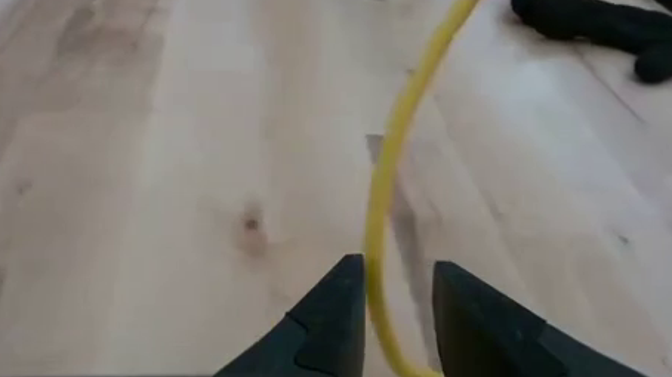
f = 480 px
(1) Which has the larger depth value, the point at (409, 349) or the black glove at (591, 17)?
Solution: The black glove at (591, 17)
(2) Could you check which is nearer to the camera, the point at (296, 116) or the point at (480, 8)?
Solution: The point at (296, 116)
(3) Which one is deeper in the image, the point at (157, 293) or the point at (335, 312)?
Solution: The point at (157, 293)
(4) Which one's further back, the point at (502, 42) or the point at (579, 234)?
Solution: The point at (502, 42)
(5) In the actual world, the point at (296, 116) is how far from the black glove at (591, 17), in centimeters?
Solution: 26.4 centimetres
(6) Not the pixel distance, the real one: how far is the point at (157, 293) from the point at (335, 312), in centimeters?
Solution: 8.2 centimetres
